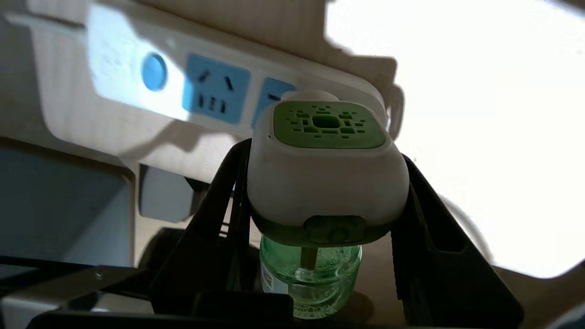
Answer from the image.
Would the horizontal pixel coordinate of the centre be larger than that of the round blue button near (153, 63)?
Yes
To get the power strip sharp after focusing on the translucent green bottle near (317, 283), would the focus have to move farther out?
Yes
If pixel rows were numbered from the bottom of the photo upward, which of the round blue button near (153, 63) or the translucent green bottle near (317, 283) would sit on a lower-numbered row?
The translucent green bottle
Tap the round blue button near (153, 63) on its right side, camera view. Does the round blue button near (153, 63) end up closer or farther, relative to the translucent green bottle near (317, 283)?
Farther
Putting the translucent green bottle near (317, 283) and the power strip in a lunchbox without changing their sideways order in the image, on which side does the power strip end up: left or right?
Left
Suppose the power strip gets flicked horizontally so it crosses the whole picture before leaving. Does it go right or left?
Right
